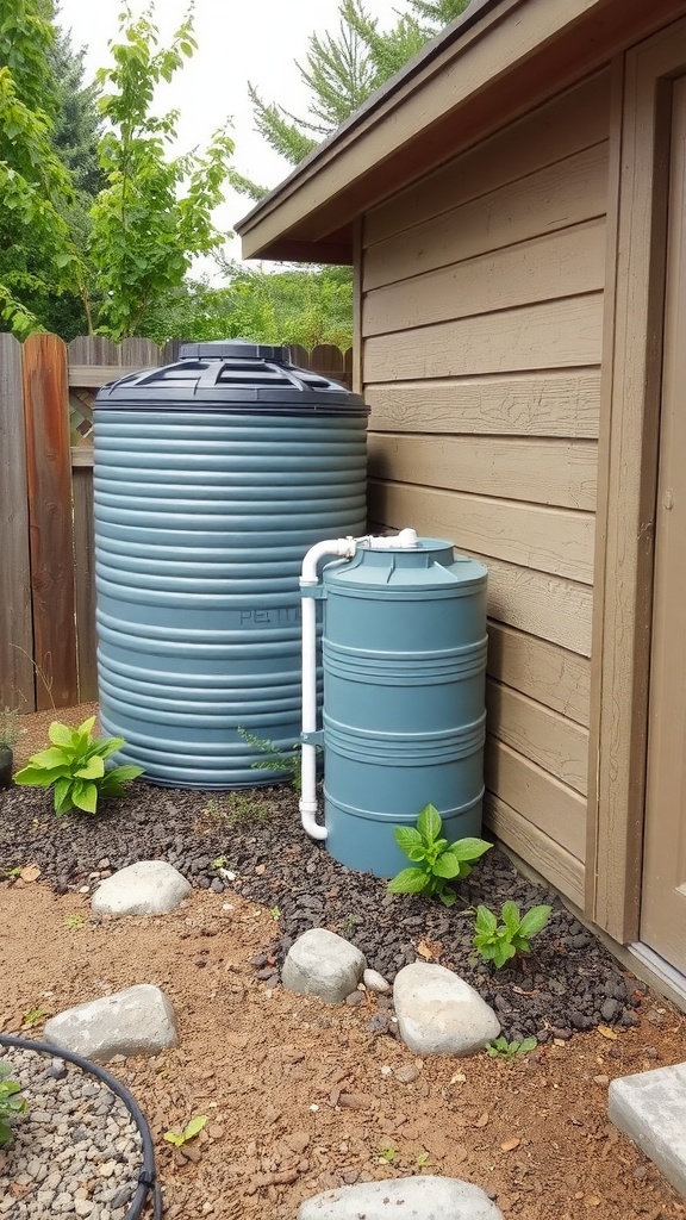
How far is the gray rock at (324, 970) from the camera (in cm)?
266.2
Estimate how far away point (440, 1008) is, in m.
2.46
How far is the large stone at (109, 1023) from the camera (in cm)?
240.4
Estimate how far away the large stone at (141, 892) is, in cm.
313.1
